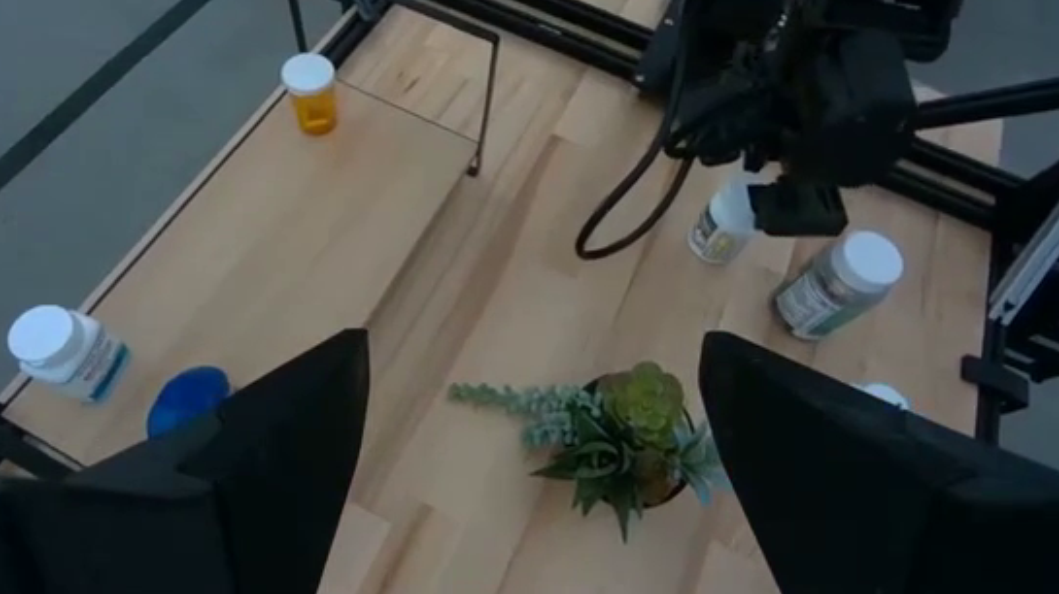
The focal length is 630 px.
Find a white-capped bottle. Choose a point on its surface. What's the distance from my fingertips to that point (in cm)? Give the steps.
Where the fingertips would meet: pixel (546, 366), depth ≈ 11.0 cm
White-capped bottle: pixel (63, 346), depth ≈ 40.4 cm
Ahead = object depth - fingertip depth = 40.4 - 11.0 = 29.4 cm
Right of the fingertips ≈ -28.6 cm
Down from the fingertips ≈ 4.0 cm
Straight-line distance = √(ahead² + right² + down²) = √(29.4² + (-28.6)² + 4.0²) = 41.2 cm
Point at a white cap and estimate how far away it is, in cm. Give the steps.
Pixel: (309, 68)
Edges: (282, 73), (333, 73)
Span in pixels = 333 - 282 = 51 px
Real span ≈ 4.3 cm
Distance from the camera = focal length · real span / span in pixels = 630 · 4.3 / 51 = 53.1 cm
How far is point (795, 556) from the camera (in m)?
0.081
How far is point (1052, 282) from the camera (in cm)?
66.2
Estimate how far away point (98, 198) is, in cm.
150.2
